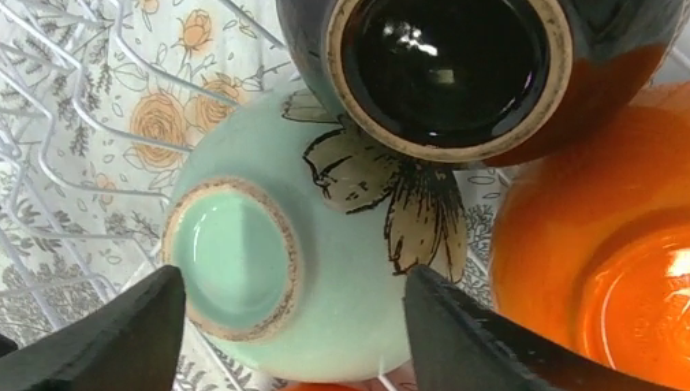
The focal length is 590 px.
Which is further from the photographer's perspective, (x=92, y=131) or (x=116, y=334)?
(x=92, y=131)

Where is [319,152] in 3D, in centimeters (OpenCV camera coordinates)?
(-0.9, -1.4, 18.9)

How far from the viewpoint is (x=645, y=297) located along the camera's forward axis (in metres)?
0.145

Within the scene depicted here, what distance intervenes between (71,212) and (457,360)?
0.299 meters

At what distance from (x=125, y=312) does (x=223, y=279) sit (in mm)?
78

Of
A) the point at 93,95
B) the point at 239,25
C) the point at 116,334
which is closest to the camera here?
the point at 116,334

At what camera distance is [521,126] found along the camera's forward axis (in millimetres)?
137

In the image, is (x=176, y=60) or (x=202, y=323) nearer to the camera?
(x=202, y=323)

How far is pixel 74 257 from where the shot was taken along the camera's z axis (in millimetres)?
337

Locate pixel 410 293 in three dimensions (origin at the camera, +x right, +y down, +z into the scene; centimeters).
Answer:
(1.5, 2.3, 14.2)

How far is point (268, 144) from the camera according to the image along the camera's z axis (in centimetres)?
19.1

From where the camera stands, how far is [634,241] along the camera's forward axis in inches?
5.66

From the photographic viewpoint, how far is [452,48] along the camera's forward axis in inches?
5.17

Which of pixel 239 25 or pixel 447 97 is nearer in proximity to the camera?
pixel 447 97

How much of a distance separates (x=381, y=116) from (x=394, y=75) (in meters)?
0.011

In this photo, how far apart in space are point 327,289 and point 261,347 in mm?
31

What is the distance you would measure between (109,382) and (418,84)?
9.2cm

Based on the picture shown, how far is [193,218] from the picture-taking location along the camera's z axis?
0.615ft

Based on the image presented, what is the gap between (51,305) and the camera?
1.160 ft

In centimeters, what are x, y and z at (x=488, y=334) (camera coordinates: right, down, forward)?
(2.3, 2.3, 9.9)

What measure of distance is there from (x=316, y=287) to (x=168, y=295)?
0.064 m

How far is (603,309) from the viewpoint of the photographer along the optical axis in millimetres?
149

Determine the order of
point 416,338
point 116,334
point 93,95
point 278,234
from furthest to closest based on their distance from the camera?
point 93,95 → point 278,234 → point 416,338 → point 116,334
